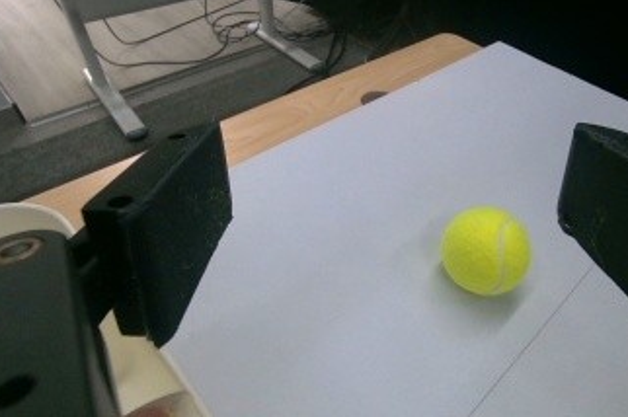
> I'm about to grab the tennis ball seen at x=484, y=244. How wide is it? No need to be exact.
around 6 cm
> Camera-to-tennis ball seen at x=484, y=244 range? No need to be exact.
around 30 cm
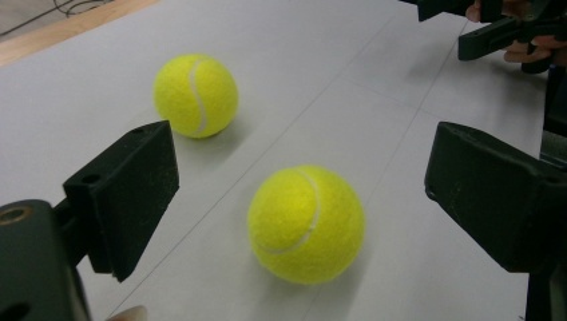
> I'm about to grab the yellow-green tennis ball seen at x=195, y=91. How wide is it? No need to be exact.
around 6 cm
> Camera-to-yellow-green tennis ball seen at x=195, y=91 range? No need to be exact.
around 21 cm
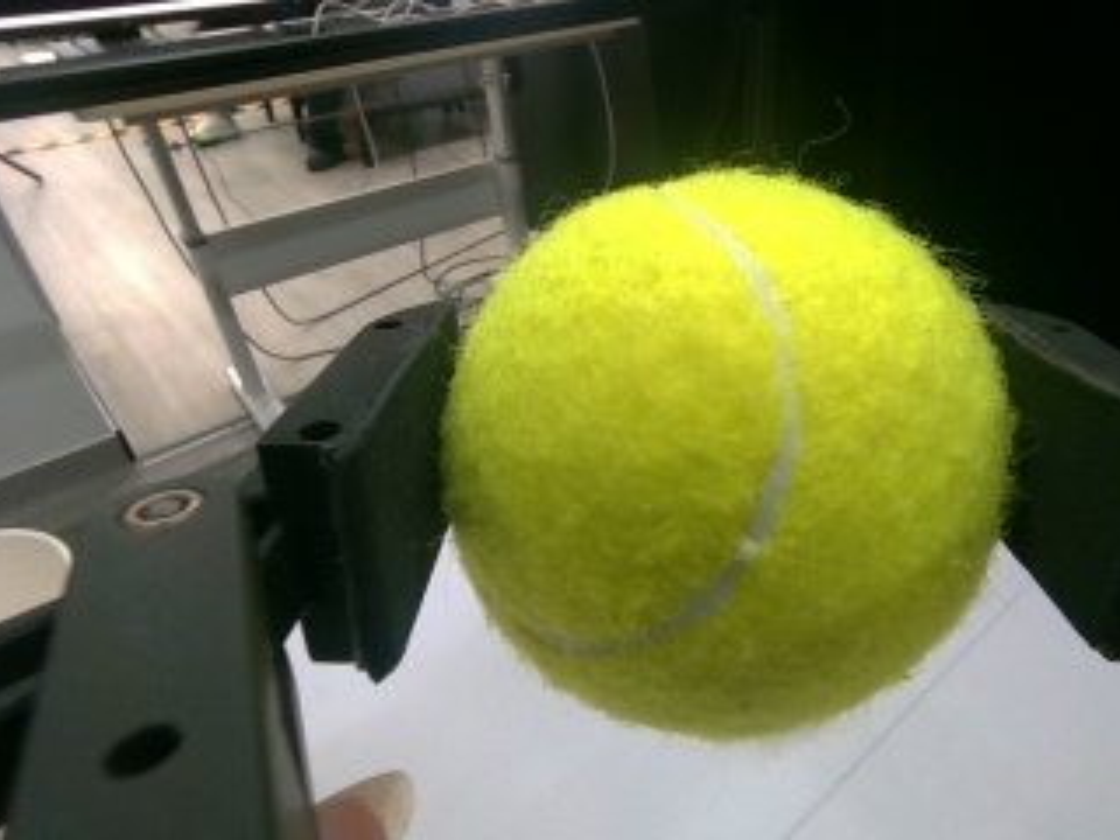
> Camera-to-yellow-green tennis ball seen at x=729, y=414 range? No need to be exact.
around 8 cm
